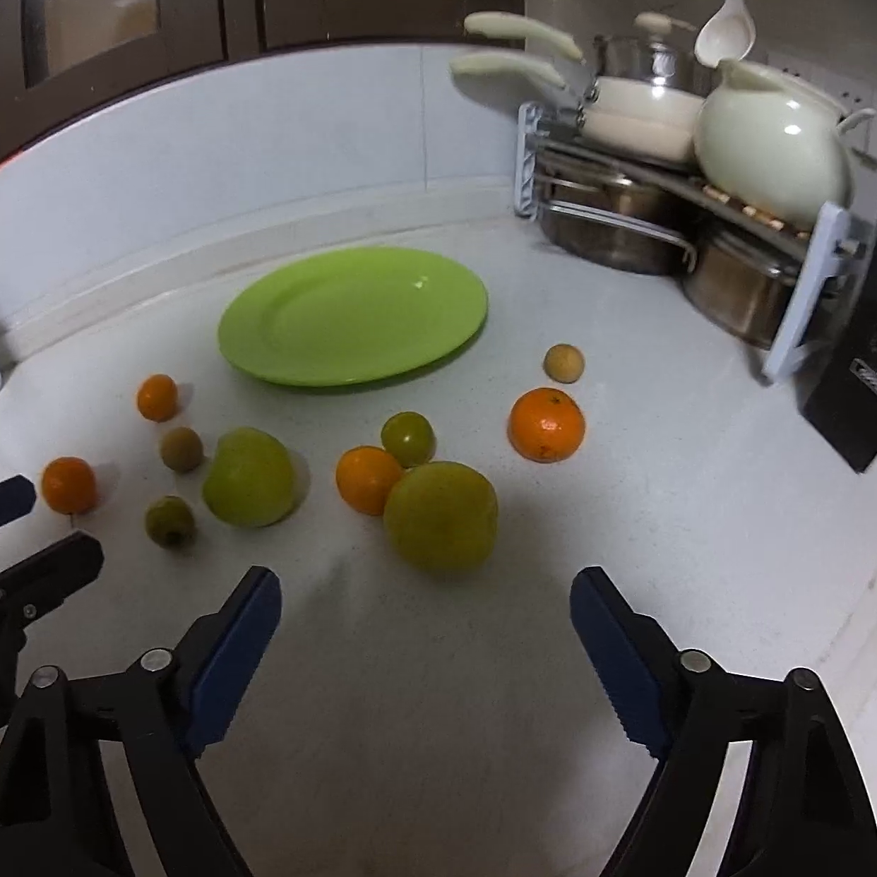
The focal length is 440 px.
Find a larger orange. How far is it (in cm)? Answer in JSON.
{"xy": [547, 423], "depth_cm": 22.2}
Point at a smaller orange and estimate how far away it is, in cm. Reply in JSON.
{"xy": [368, 479], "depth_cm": 20.4}
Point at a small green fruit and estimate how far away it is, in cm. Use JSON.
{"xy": [407, 437], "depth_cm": 22.9}
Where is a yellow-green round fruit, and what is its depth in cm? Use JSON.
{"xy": [441, 505], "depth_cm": 17.1}
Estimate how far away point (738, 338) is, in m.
0.340
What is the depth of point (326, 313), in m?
0.353
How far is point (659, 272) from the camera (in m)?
0.419
